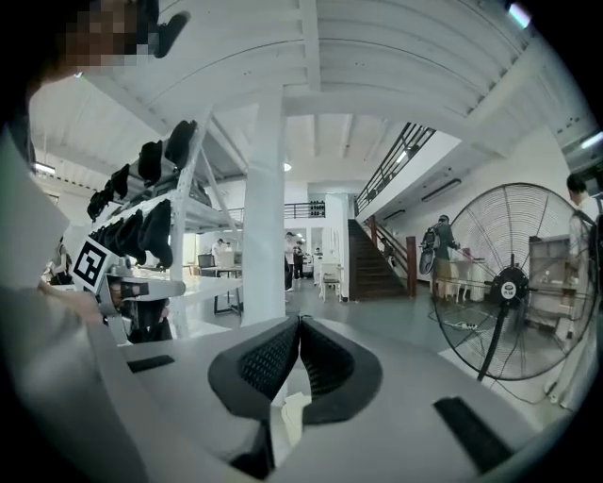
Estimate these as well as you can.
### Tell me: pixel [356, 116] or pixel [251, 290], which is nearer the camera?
Pixel [251, 290]

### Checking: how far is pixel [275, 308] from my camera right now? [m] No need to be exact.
Roughly 0.8 meters

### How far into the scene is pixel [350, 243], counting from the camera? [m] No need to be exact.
Roughly 2.8 meters

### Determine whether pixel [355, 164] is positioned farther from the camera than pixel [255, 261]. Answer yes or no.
Yes

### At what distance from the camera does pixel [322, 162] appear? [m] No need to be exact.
Roughly 7.0 meters

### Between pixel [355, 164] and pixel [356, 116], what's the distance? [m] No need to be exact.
Roughly 2.9 meters

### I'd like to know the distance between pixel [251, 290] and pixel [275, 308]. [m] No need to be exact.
Roughly 0.2 meters

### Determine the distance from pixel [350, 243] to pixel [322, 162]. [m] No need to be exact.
Roughly 6.0 meters

